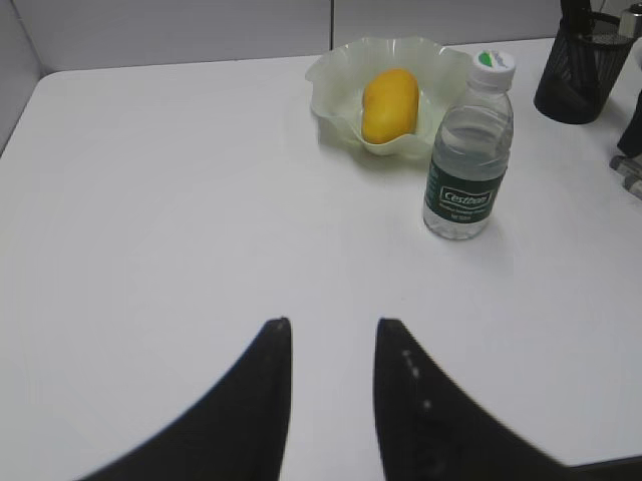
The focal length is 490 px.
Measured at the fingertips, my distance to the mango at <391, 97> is 447 millimetres.
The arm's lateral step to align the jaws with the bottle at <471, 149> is 113 millimetres to the right.
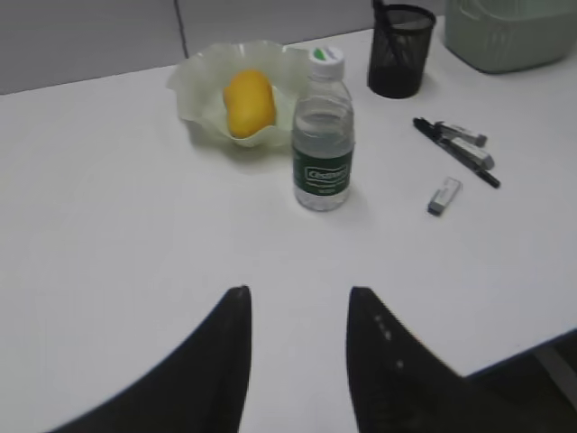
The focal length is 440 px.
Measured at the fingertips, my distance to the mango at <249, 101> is 437 millimetres.
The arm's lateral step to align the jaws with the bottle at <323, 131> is 27 millimetres to the right.
